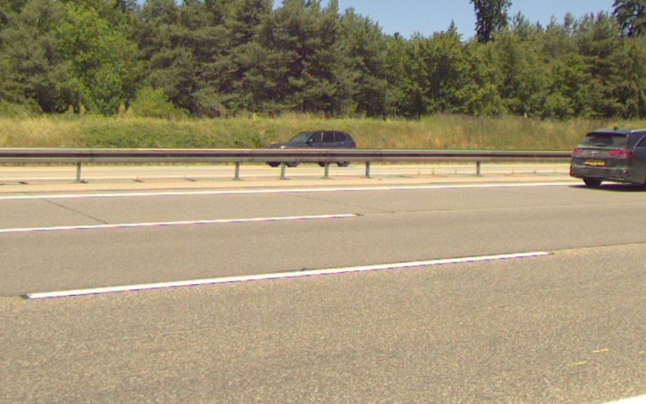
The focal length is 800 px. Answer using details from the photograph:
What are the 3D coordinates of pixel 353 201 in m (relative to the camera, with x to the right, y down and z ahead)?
(0.47, -0.02, 13.51)

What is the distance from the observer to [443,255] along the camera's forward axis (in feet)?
28.8

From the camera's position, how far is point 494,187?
1717 centimetres

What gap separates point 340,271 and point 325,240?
1696 mm

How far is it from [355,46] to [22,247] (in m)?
67.1

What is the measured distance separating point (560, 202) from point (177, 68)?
53493mm

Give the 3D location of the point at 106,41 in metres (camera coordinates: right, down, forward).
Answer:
(-16.66, -11.71, 59.33)

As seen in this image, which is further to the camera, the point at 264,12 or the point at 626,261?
the point at 264,12

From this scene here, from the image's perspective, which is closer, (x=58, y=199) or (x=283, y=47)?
(x=58, y=199)

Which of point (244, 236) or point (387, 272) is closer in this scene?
point (387, 272)

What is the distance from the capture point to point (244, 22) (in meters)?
67.0

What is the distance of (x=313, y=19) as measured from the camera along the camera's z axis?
63553 mm

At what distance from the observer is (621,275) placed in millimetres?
8076

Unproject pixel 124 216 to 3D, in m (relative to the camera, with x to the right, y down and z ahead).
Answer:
(-2.71, 0.19, 10.80)

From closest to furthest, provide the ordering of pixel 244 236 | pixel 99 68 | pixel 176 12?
pixel 244 236, pixel 99 68, pixel 176 12

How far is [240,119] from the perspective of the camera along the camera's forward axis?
1812 inches

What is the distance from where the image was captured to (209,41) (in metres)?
68.1

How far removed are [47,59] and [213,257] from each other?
52.5 m

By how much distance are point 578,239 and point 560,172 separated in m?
8.17

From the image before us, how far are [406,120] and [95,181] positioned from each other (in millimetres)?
38701

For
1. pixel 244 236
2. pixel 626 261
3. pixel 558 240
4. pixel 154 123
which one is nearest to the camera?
pixel 626 261

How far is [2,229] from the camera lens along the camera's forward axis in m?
9.41

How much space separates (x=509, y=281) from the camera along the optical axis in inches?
301
